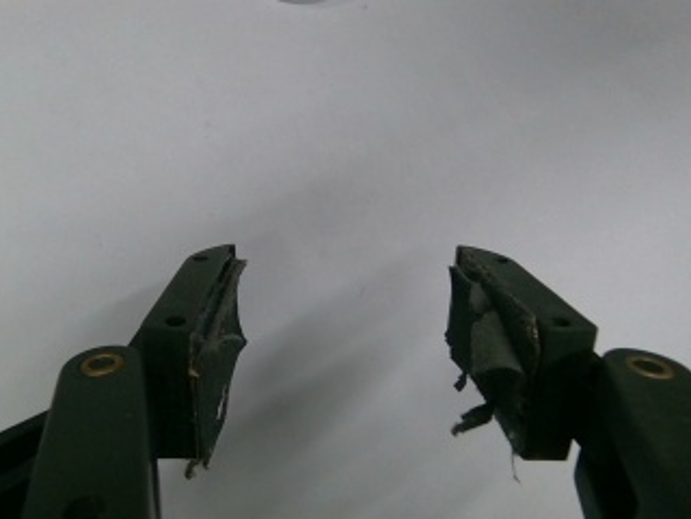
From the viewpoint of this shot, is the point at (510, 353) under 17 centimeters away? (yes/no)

yes

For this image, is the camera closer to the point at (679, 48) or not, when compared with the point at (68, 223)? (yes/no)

no

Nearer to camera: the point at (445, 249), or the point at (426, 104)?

point at (445, 249)

